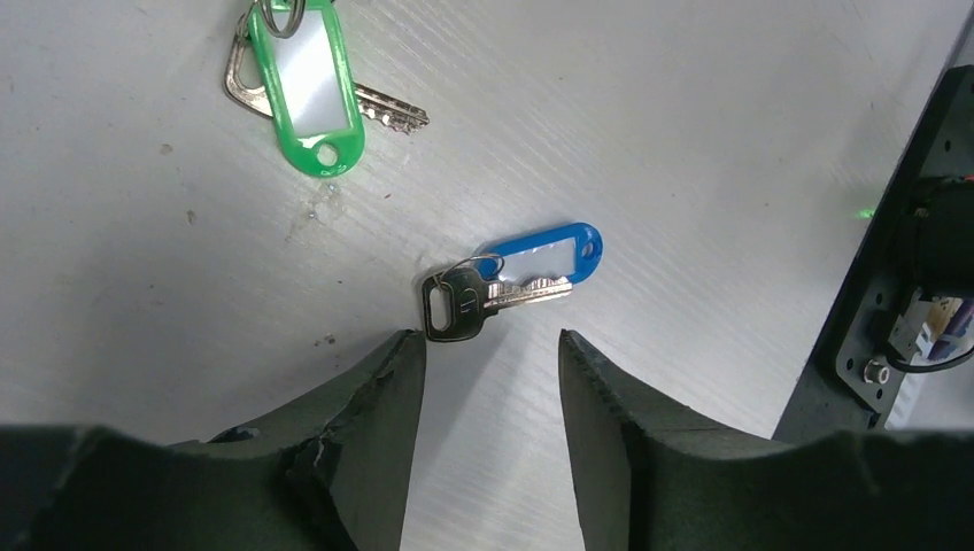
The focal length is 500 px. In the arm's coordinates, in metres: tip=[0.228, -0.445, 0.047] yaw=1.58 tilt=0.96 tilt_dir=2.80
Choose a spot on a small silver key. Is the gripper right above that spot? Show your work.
Small silver key: at (478, 297)
Spot straight below the gripper: (474, 335)
Offset right in the image ≈ 0.003 m
Offset up in the image ≈ 0.011 m
Image right, in the arm's axes = (cos(yaw), sin(yaw)) = (cos(1.58), sin(1.58)) = (-0.009, 1.000)
Image up, in the arm's axes = (-sin(yaw), cos(yaw)) = (-1.000, -0.009)
Move = offset right * image right + offset up * image up = 0.003 * (-0.009, 1.000) + 0.011 * (-1.000, -0.009) = (-0.011, 0.003) m
Goal = tip + move = (0.228, -0.445) + (-0.011, 0.003) = (0.217, -0.442) m
Length of the move = sqrt((-0.011)^2 + 0.003^2) = 0.011 m
Lined up (within 0.02 m)? 0.011 < 0.02, so yes
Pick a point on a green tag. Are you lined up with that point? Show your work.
Green tag: at (302, 62)
Spot straight below the gripper: (474, 335)
Offset right in the image ≈ -0.053 m
Offset up in the image ≈ 0.070 m
Image right, in the arm's axes = (cos(yaw), sin(yaw)) = (cos(1.58), sin(1.58)) = (-0.009, 1.000)
Image up, in the arm's axes = (-sin(yaw), cos(yaw)) = (-1.000, -0.009)
Move = offset right * image right + offset up * image up = -0.053 * (-0.009, 1.000) + 0.070 * (-1.000, -0.009) = (-0.070, -0.054) m
Goal = tip + move = (0.228, -0.445) + (-0.070, -0.054) = (0.158, -0.499) m
Length of the move = sqrt((-0.070)^2 + (-0.054)^2) = 0.088 m
Lined up (within 0.02 m)? 0.088 >= 0.02, so no
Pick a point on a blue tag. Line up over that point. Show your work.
Blue tag: at (553, 253)
Spot straight below the gripper: (474, 335)
Offset right in the image ≈ 0.028 m
Offset up in the image ≈ 0.027 m
Image right, in the arm's axes = (cos(yaw), sin(yaw)) = (cos(1.58), sin(1.58)) = (-0.009, 1.000)
Image up, in the arm's axes = (-sin(yaw), cos(yaw)) = (-1.000, -0.009)
Move = offset right * image right + offset up * image up = 0.028 * (-0.009, 1.000) + 0.027 * (-1.000, -0.009) = (-0.027, 0.028) m
Goal = tip + move = (0.228, -0.445) + (-0.027, 0.028) = (0.201, -0.417) m
Length of the move = sqrt((-0.027)^2 + 0.028^2) = 0.039 m
Lined up before moving (within 0.02 m)? 0.039 >= 0.02, so no
